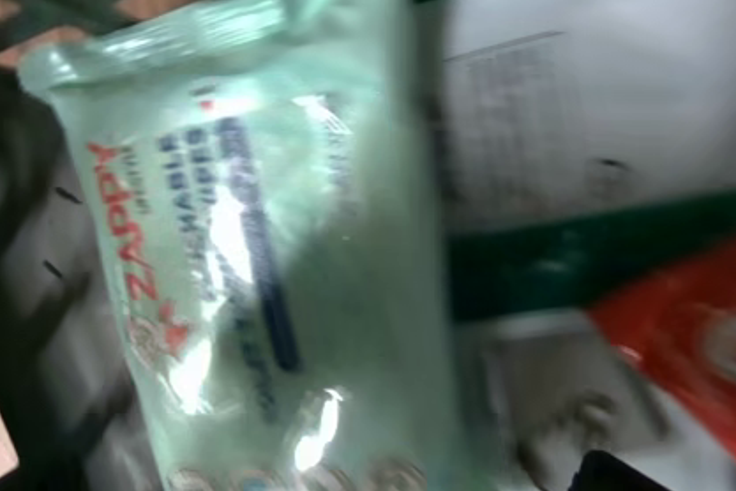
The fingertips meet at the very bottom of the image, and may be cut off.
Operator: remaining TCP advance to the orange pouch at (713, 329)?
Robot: It's 2.4 cm.
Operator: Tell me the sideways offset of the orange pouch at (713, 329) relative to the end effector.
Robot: About 7.4 cm right, I think.
